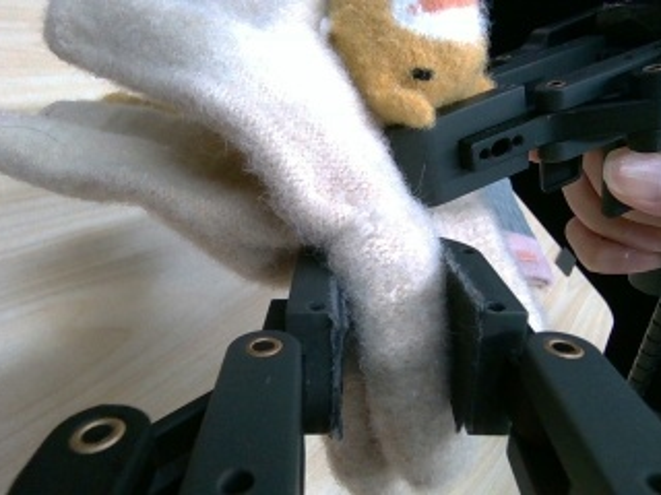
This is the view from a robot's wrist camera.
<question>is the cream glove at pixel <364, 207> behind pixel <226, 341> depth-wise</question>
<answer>No.</answer>
